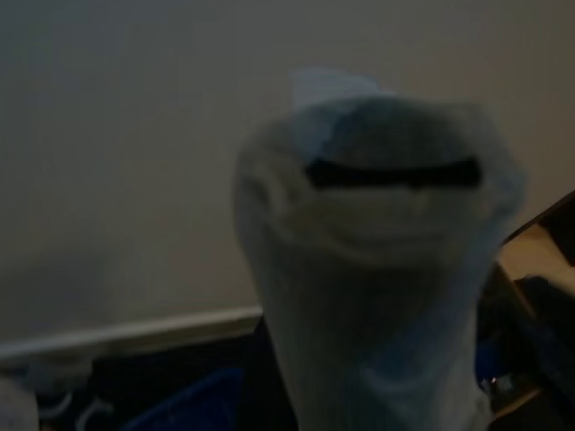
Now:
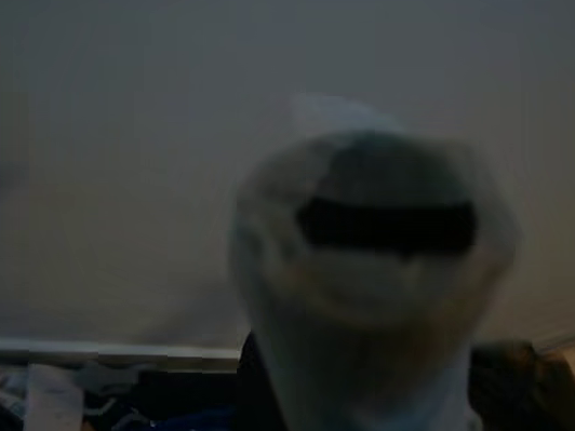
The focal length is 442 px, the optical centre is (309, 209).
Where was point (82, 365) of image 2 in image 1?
[27, 366]
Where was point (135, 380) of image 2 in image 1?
[90, 370]
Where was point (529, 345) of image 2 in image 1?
hidden
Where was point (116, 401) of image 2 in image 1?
[73, 396]
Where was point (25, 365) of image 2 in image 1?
out of view
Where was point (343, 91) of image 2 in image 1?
out of view
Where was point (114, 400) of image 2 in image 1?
[70, 395]
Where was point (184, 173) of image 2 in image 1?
[95, 115]
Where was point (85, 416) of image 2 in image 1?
[42, 419]
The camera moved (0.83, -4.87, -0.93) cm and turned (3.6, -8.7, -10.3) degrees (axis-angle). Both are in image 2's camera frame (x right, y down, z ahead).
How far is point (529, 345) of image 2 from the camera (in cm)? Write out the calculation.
Same point in image 1: hidden, so can't triangulate
Depth by eye ~ 94.7 cm
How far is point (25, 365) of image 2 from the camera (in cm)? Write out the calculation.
Same point in image 1: out of view, so can't triangulate
Depth by eye ~ 72.2 cm
